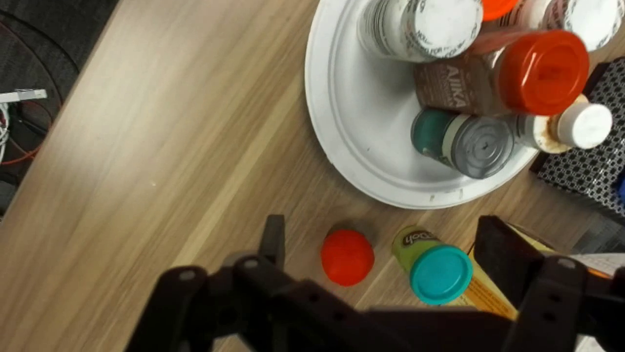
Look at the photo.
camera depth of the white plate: 27.7 cm
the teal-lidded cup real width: 4.4 cm
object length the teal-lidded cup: 6.5 cm
